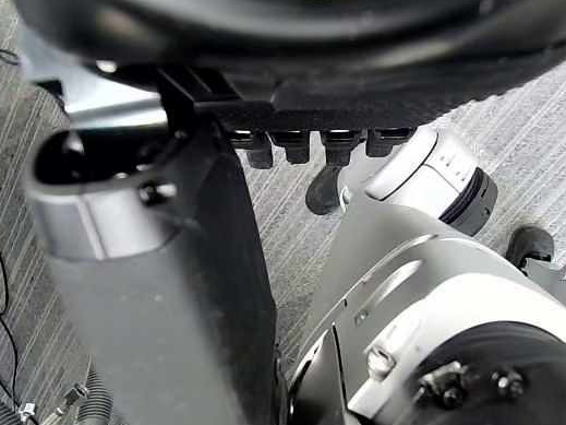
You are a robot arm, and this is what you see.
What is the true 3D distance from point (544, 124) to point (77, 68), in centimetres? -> Straight line: 69.1 cm.
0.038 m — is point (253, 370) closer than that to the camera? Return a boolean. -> False
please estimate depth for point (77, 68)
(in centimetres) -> It's roughly 5.1 cm from the lens.
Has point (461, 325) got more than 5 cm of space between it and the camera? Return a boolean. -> True
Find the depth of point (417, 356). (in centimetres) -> I'd say 8.4 cm.
